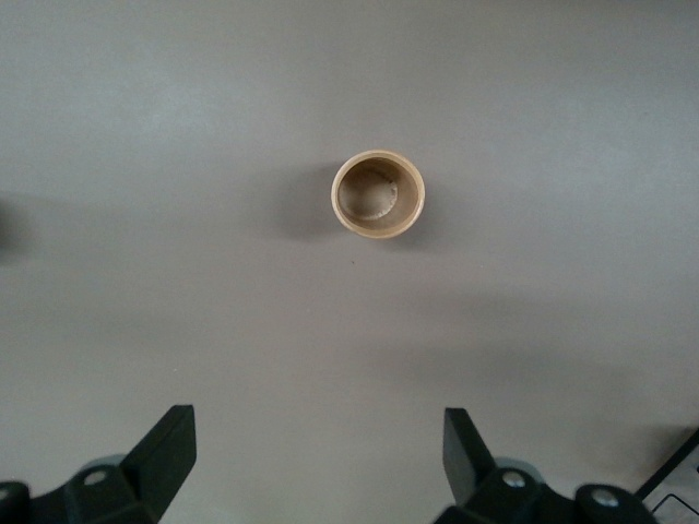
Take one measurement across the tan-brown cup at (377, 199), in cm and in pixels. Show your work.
Physical size ≈ 7.9 cm
Opposite edges: (377, 150), (377, 238)
Size in the image = 238 − 150 = 88 px
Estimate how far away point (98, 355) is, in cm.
53.1
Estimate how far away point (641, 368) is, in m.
0.558
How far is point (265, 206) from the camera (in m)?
0.503
